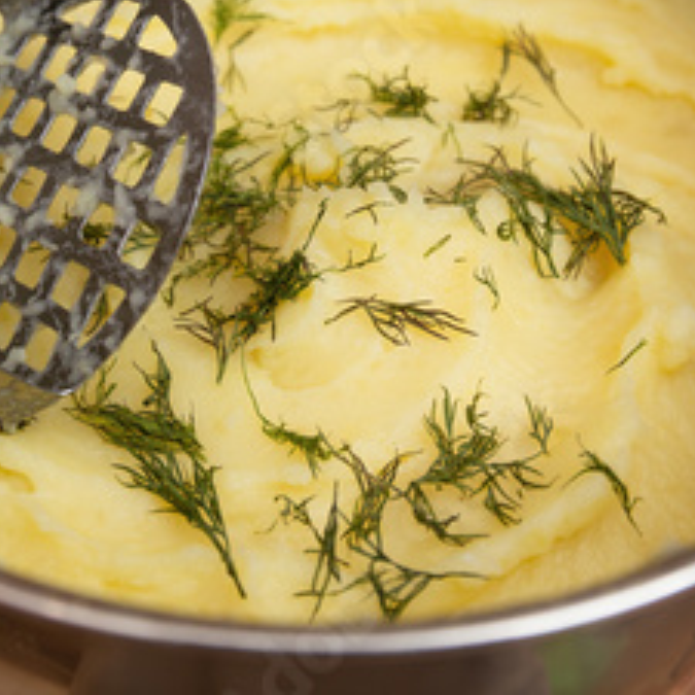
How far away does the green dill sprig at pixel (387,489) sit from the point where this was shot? From the lens, the green dill sprig at pixel (387,489) is about 39.4 cm away.
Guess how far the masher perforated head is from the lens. Along the camera's viewing axis, the masher perforated head is 41.1 cm out.
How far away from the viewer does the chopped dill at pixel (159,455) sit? From the look of it, the chopped dill at pixel (159,455) is 40.2 cm from the camera.
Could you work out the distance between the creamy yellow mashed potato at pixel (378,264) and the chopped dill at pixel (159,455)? Going straight from the creamy yellow mashed potato at pixel (378,264) to the chopped dill at pixel (159,455) covers 5.0 cm.
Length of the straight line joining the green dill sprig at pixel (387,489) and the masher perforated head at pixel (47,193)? As the crow flies, the green dill sprig at pixel (387,489) to the masher perforated head at pixel (47,193) is 7.4 cm.
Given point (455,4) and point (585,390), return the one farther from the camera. From the camera's viewpoint, the farther of point (455,4) and point (585,390) is point (455,4).
